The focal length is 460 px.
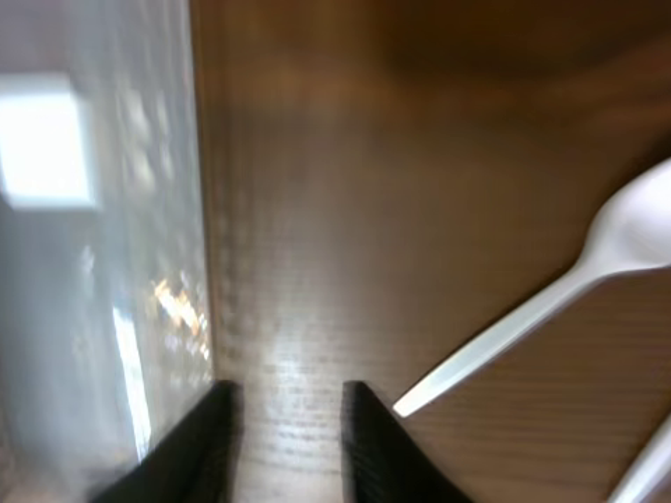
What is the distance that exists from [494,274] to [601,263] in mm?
42

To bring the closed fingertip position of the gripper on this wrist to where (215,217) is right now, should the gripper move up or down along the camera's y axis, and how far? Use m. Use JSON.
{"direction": "up", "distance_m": 0.049}

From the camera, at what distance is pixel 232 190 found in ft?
0.608

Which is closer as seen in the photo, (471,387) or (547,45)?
(547,45)

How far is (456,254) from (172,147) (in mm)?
125

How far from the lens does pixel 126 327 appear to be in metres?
0.199

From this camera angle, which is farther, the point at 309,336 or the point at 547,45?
the point at 309,336

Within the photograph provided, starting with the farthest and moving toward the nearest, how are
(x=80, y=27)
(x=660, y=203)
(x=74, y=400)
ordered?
(x=74, y=400) → (x=660, y=203) → (x=80, y=27)

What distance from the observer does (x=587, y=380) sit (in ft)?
0.696

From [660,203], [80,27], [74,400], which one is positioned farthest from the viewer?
[74,400]

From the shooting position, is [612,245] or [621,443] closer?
[612,245]

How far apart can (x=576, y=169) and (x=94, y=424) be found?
246mm

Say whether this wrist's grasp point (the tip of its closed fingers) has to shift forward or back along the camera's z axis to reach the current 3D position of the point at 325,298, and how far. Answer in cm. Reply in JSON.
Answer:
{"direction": "forward", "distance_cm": 10.6}

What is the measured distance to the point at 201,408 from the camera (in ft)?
0.262

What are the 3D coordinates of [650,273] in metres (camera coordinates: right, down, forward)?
(0.127, 0.009, 0.197)

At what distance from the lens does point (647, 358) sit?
20.9 cm

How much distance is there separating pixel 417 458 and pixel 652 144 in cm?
17.1

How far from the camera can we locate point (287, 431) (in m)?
0.221

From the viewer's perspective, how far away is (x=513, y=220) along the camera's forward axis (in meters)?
0.190

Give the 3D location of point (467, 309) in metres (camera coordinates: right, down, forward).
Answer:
(0.056, 0.025, 0.202)

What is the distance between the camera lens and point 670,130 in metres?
0.180

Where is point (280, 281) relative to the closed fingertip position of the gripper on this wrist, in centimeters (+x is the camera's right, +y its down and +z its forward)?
(-1.5, -2.1, 10.3)

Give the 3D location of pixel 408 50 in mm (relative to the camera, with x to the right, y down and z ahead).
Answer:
(27, -74, 171)

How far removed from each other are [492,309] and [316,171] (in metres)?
0.096

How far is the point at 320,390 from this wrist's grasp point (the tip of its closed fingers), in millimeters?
124

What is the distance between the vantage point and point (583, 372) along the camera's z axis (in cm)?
21.1
